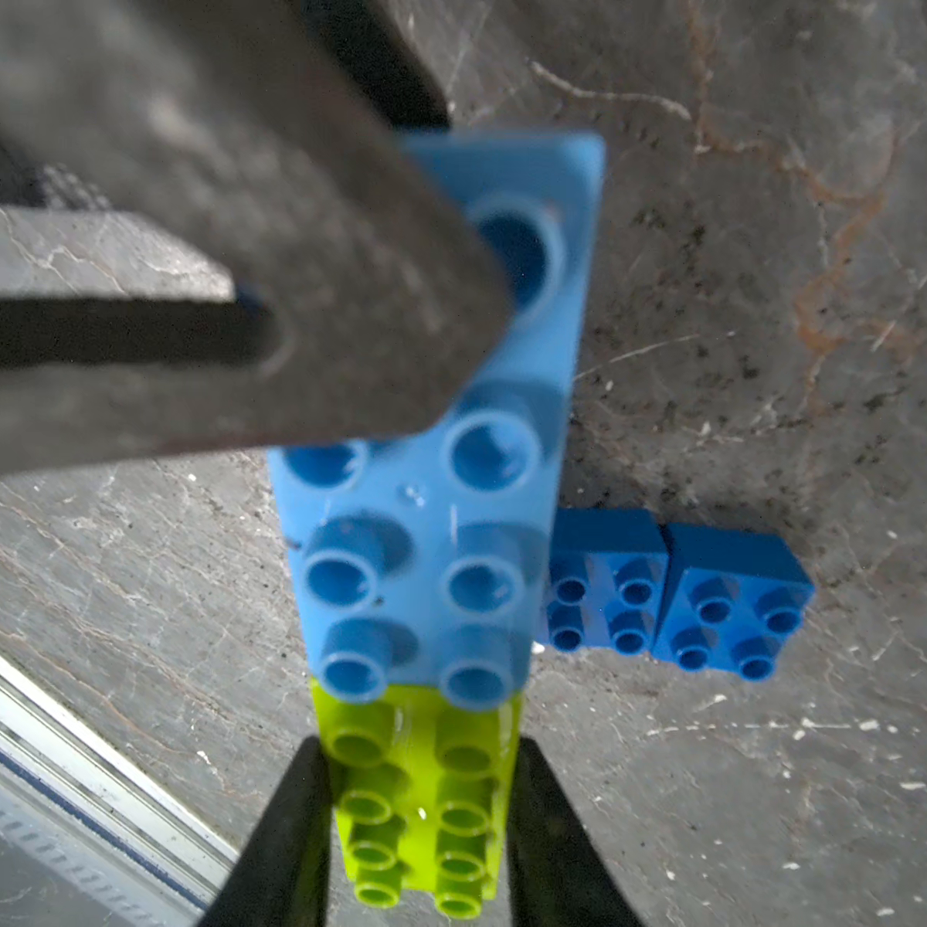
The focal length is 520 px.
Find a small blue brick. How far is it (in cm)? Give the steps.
Location: (741, 590)
Edge pixels: (725, 670), (741, 532)
Size in pixels = sqrt((741 - 725)^2 + (670 - 532)^2) = 139 px
Actual size: about 3.6 cm
Depth = focal length * actual size / size in pixels = 520 * 3.6 / 139 = 13.5 cm
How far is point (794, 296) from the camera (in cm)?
11.5
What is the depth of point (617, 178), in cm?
10.9
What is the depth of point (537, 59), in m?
0.101
